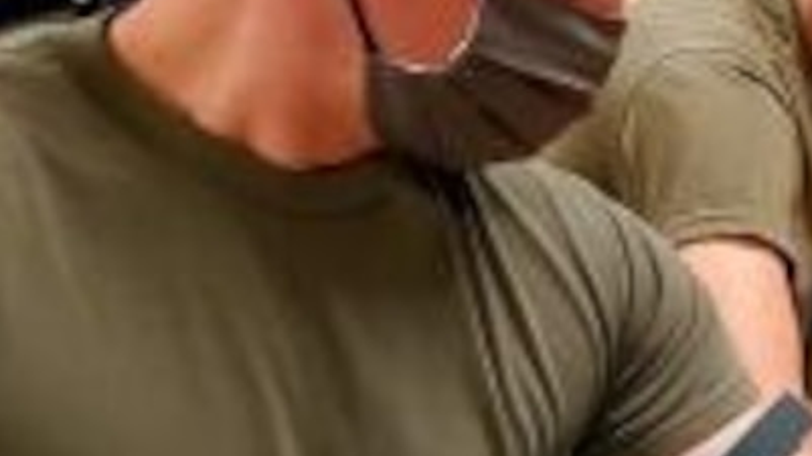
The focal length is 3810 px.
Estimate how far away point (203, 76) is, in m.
1.902
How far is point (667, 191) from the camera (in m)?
2.410
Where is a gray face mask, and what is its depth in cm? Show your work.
Location: (484, 69)
Opposite edges: (371, 65), (612, 65)
Size in pixels = 612 − 371 = 241 px
True size ≈ 12.2 cm
Depth = focal length × true size ÷ size in pixels = 3810 × 12.2 ÷ 241 = 192.9 cm
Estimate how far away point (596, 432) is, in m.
2.047
